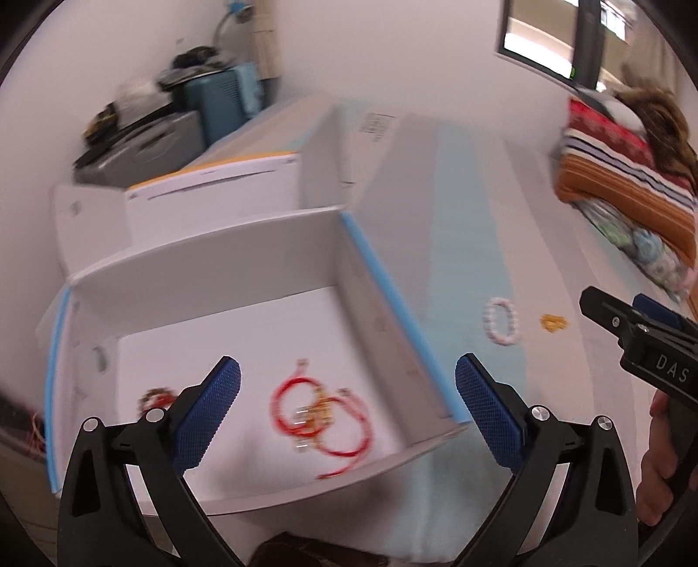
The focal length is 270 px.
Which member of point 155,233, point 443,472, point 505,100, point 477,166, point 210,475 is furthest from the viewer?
point 505,100

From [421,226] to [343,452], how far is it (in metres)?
0.387

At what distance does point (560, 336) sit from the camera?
0.314 meters

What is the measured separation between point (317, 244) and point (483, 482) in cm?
31.7

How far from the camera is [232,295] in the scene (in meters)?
0.296

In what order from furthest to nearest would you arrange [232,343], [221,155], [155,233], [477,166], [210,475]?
[477,166]
[221,155]
[155,233]
[232,343]
[210,475]

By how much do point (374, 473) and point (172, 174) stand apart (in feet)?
1.662

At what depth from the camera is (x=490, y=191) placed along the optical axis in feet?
2.011

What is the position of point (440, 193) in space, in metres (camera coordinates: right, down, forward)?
(0.217, -0.215, 0.567)

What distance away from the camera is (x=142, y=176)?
55.4cm

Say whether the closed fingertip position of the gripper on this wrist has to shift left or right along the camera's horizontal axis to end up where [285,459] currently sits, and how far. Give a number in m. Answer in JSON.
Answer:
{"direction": "left", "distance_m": 0.058}

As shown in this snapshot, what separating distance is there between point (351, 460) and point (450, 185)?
0.622 m

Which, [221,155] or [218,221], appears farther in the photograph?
[221,155]

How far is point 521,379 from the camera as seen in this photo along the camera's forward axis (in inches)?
10.69

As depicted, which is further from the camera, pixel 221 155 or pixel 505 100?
pixel 505 100

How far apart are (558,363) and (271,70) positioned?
1.330 meters

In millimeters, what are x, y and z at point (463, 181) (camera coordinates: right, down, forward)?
(311, -279, 627)

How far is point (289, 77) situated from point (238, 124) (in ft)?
1.219

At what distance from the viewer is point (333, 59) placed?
86.0 cm

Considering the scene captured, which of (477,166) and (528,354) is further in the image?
(477,166)

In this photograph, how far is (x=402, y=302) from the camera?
19.7 centimetres

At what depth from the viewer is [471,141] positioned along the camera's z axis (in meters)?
0.833

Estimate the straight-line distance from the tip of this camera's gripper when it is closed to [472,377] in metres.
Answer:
0.062

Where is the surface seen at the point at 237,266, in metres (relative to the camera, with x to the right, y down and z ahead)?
(-0.116, -0.022, 0.269)

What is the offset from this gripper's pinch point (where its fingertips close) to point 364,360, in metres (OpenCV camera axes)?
(0.020, 0.046, 0.154)

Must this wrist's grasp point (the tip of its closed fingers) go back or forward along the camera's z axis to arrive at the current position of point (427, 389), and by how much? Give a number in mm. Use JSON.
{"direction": "forward", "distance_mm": 44}

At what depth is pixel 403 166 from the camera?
64.8 cm
